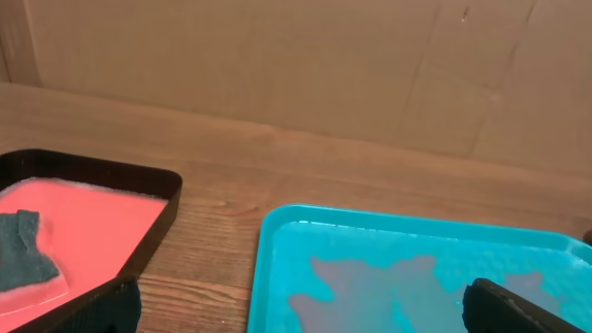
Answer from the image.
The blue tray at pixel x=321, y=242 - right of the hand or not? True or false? True.
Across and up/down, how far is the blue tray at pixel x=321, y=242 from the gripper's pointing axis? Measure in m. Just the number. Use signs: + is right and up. [0.019, -0.149]
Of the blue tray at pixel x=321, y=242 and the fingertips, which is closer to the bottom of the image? The fingertips.
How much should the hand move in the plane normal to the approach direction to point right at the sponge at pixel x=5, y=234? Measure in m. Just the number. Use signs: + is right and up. [-0.237, -0.087]
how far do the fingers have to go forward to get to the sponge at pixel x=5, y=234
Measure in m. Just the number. 0.145
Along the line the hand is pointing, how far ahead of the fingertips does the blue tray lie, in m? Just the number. 0.218
